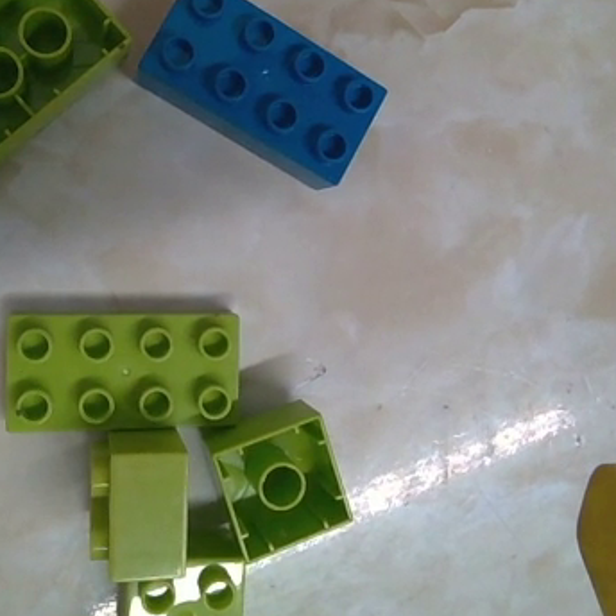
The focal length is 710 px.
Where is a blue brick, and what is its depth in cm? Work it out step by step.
Pixel: (262, 76)
Edges: (163, 23), (361, 142)
Span in the image = sqrt((361 - 163)^2 + (142 - 23)^2) = 231 px
Actual span: about 6.3 cm
Depth = focal length * actual span / span in the image = 710 * 6.3 / 231 = 19.4 cm
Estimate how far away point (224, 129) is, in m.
0.200
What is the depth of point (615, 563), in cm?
8.7
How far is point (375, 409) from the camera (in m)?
0.217
